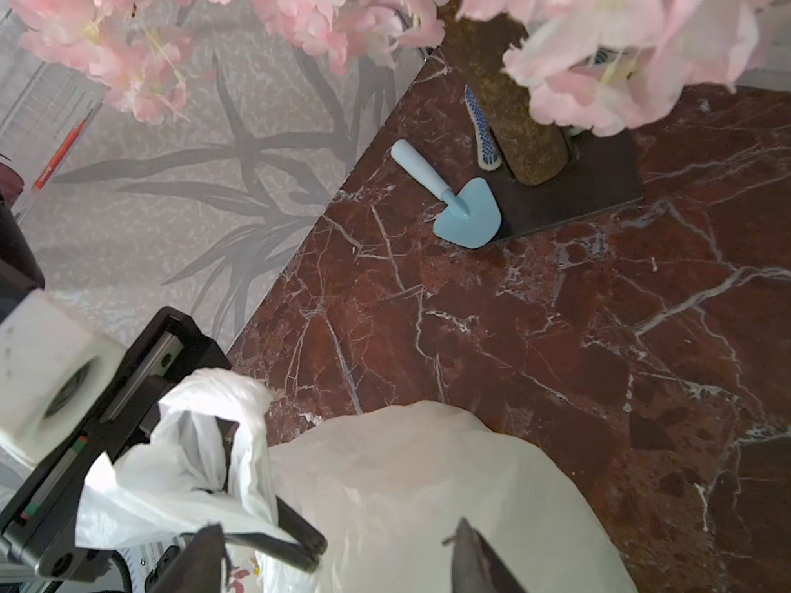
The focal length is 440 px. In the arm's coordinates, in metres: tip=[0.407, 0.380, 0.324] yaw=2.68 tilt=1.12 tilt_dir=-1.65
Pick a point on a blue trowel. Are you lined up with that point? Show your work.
Blue trowel: at (470, 222)
Going straight down, the gripper lands at: (603, 565)
Offset right in the picture ≈ -0.045 m
Offset up in the picture ≈ 0.302 m
Picture right, in the arm's axes = (cos(yaw), sin(yaw)) = (cos(2.68), sin(2.68)) = (-0.895, 0.445)
Picture up, in the arm's axes = (-sin(yaw), cos(yaw)) = (-0.445, -0.895)
Move = offset right × picture right + offset up × picture up = -0.045 × (-0.895, 0.445) + 0.302 × (-0.445, -0.895) = (-0.094, -0.290) m
New position = tip + move = (0.407, 0.380) + (-0.094, -0.290) = (0.313, 0.090) m
Length of the move = √((-0.094)² + (-0.290)²) = 0.305 m
Lined up (within 0.02 m)? 0.305 ≥ 0.02, so no
